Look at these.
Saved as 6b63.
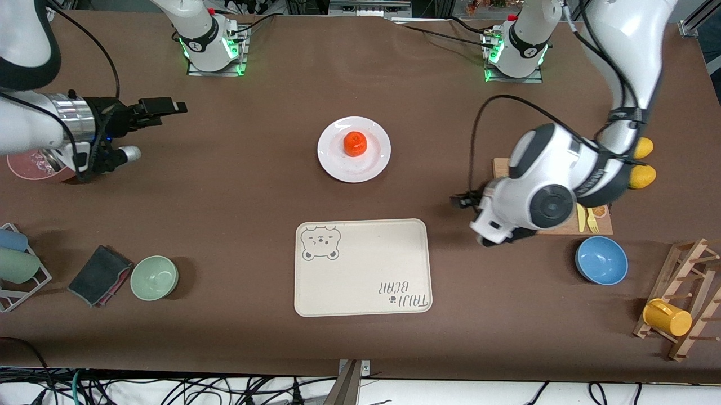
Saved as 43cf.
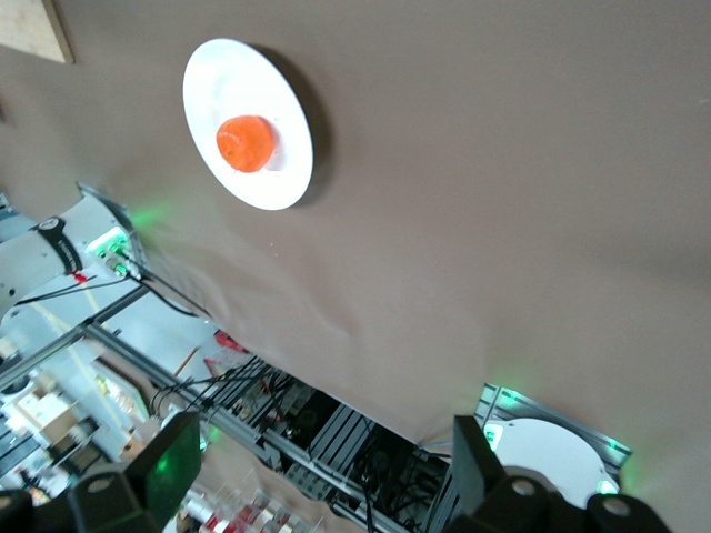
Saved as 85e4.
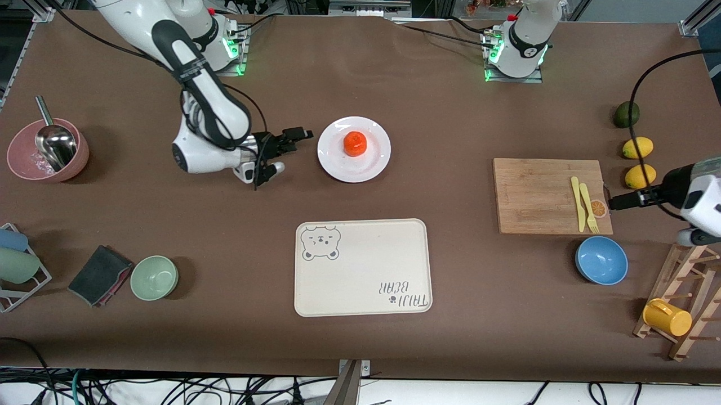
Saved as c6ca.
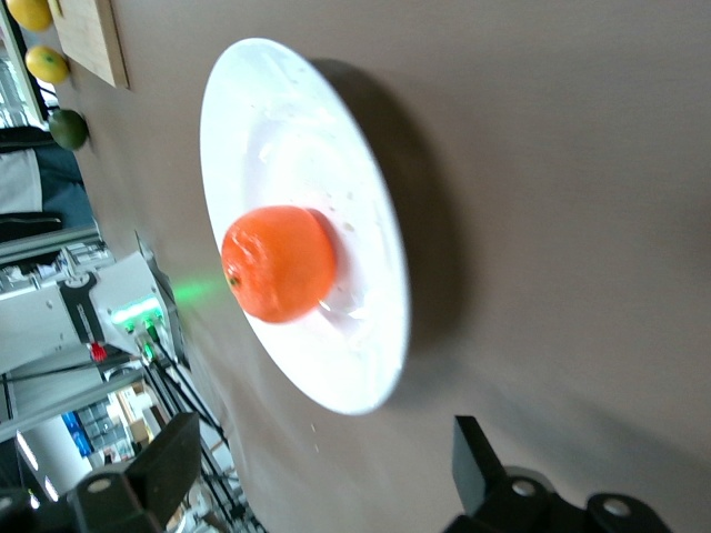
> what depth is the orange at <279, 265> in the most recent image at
9.5 inches.
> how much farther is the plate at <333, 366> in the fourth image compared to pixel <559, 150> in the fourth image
5.0 inches.
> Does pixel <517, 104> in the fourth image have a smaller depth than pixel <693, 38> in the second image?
Yes.
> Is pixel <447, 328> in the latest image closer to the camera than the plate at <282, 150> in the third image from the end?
Yes.
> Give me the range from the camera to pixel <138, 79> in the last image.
20.0 inches.
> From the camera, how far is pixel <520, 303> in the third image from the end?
20.2 inches.
